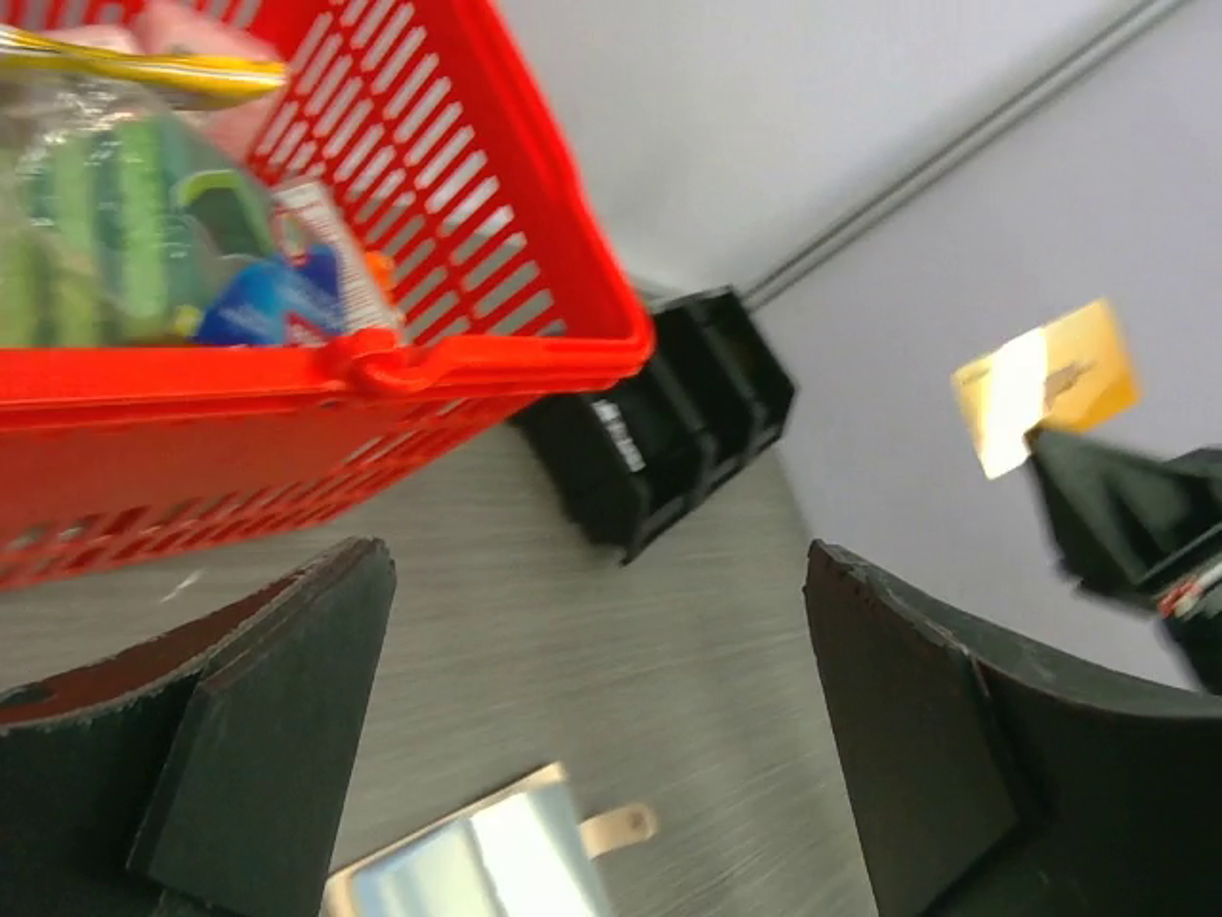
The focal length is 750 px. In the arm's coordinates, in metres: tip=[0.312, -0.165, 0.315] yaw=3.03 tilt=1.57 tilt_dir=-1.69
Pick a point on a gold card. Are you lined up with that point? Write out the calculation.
Gold card: pixel (1062, 373)
Going straight down, the gripper lands at: (152, 836)
Gap right in the picture ≈ 0.230 m
Gap up in the picture ≈ 0.165 m
Picture right, in the arm's axes = (cos(yaw), sin(yaw)) = (cos(3.03), sin(3.03)) = (-0.994, 0.111)
Picture up, in the arm's axes = (-sin(yaw), cos(yaw)) = (-0.111, -0.994)
Move = gap right * picture right + gap up * picture up = 0.230 * (-0.994, 0.111) + 0.165 * (-0.111, -0.994) = (-0.247, -0.138) m
New position = tip + move = (0.312, -0.165) + (-0.247, -0.138) = (0.065, -0.303) m
Distance to move = sqrt((-0.247)^2 + (-0.138)^2) = 0.283 m
Lined up (within 0.02 m)? 0.283 >= 0.02, so no
